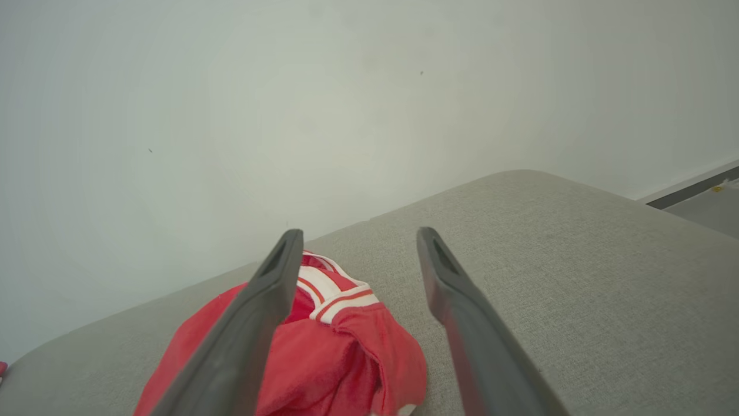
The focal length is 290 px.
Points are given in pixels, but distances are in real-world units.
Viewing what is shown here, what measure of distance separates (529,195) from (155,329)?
56.6 cm

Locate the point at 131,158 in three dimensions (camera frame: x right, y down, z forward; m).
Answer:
(-0.499, -0.104, 0.602)

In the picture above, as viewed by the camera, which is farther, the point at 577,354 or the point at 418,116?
the point at 418,116

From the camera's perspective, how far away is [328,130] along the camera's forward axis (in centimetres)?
62.6

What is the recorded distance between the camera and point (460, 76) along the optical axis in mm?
619

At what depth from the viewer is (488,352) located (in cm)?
6.2

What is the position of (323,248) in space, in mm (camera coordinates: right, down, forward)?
(-73, 65, 455)

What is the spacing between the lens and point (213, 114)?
59.6 centimetres

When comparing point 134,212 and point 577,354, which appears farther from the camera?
point 134,212

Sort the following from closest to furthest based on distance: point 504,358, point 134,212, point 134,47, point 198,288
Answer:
point 504,358
point 198,288
point 134,47
point 134,212

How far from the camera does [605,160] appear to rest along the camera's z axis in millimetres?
702

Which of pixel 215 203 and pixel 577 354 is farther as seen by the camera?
pixel 215 203

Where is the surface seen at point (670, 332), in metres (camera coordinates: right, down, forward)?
(0.208, 0.085, 0.180)

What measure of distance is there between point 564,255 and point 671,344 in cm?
11.3

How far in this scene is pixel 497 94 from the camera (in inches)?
25.08

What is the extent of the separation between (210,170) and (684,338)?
2.407 ft

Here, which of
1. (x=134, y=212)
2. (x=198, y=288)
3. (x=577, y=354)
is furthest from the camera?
(x=134, y=212)

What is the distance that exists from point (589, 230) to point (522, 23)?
0.51 metres

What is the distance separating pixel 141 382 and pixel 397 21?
694 millimetres

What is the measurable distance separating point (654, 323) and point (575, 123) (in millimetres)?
622

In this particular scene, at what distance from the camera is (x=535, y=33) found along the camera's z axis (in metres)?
0.61

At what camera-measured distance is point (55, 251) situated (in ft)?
2.09

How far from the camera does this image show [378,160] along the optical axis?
0.66 meters
